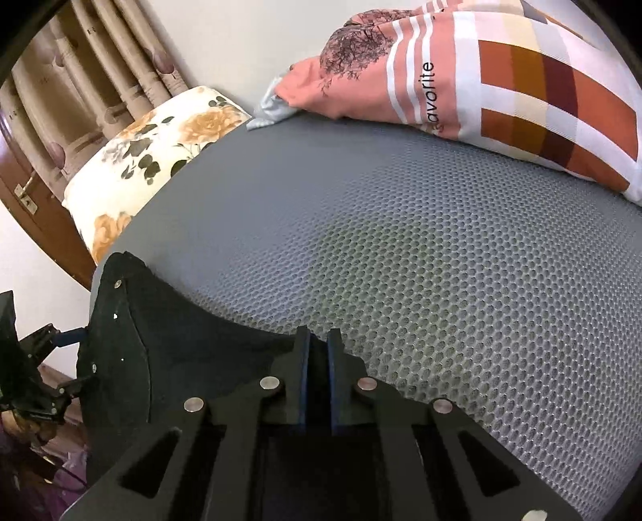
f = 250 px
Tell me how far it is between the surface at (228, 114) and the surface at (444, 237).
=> 70.2 centimetres or so.
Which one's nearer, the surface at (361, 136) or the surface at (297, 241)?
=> The surface at (297, 241) is in front.
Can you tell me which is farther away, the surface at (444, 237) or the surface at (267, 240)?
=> That would be the surface at (267, 240).
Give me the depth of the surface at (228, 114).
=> It's roughly 57.7 centimetres from the lens.
